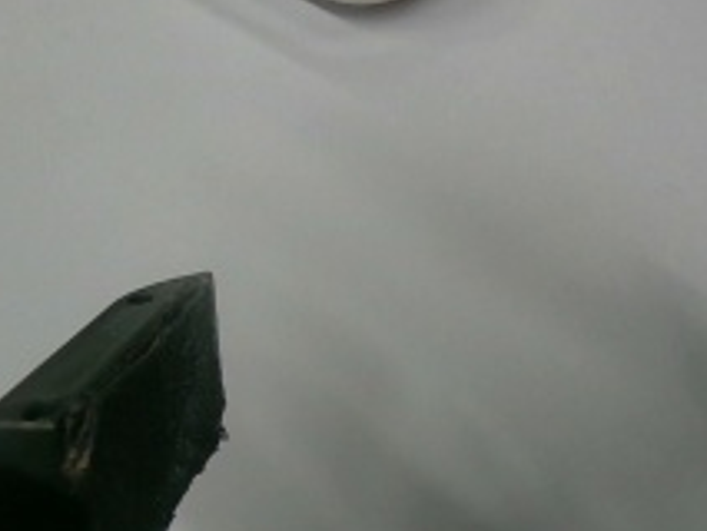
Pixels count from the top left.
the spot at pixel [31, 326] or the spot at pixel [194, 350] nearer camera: The spot at pixel [194, 350]
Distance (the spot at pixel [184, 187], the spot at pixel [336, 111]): 4 cm
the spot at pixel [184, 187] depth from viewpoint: 18 cm
